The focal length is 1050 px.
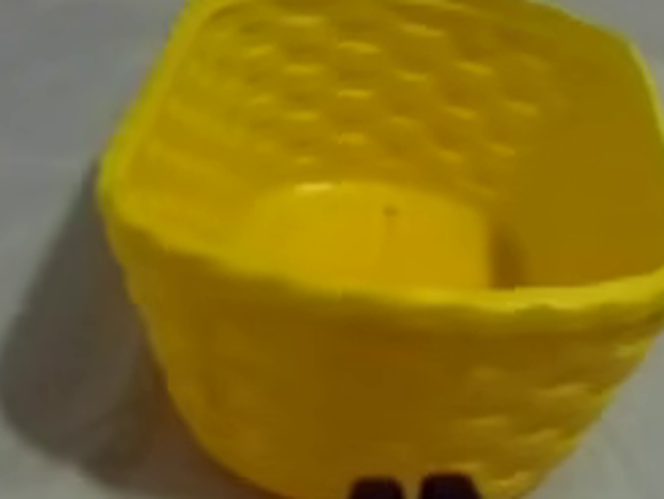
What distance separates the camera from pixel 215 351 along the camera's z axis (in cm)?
31.1

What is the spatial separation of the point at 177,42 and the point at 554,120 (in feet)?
0.581

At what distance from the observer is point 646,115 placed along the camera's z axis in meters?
0.394

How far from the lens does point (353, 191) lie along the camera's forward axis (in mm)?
512

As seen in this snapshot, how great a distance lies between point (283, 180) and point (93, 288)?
112mm

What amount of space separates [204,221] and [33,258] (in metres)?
0.080

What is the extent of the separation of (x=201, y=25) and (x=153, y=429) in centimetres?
16.6

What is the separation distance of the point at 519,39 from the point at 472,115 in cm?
4.5

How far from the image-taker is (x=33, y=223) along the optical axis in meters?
0.477

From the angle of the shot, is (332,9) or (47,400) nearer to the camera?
(47,400)

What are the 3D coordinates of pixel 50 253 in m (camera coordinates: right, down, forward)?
(-0.127, 0.001, 0.461)

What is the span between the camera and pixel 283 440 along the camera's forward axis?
1.075 ft

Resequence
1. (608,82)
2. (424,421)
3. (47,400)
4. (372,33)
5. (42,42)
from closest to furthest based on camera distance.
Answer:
(424,421) → (47,400) → (608,82) → (372,33) → (42,42)

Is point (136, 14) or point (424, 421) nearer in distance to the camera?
point (424, 421)

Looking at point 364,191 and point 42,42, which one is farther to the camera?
point 42,42

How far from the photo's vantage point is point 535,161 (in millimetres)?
485

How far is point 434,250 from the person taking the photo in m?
0.488

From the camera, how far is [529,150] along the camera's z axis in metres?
0.488

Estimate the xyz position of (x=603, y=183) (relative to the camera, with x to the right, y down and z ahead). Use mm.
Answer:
(110, -28, 419)

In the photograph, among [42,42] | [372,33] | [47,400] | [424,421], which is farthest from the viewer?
[42,42]

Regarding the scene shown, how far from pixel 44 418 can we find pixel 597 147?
9.92 inches

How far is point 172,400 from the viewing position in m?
0.393

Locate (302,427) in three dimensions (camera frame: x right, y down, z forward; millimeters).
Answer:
(-9, 54, 320)
